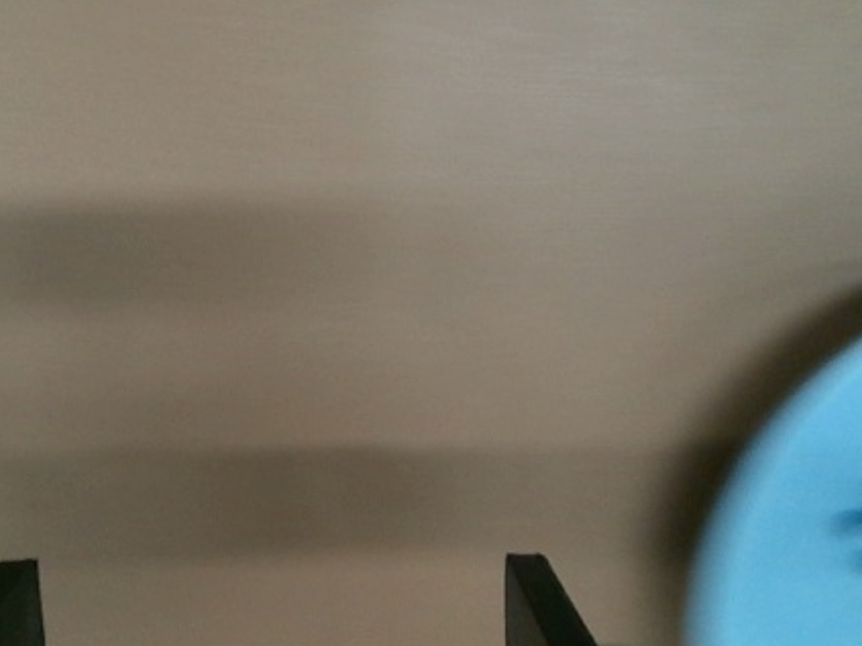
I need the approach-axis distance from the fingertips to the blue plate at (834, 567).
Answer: ~5.6 centimeters.
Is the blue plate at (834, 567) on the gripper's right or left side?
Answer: Right.
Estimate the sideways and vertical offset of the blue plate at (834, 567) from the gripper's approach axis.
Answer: Right by 15.8 centimeters, down by 2.9 centimeters.
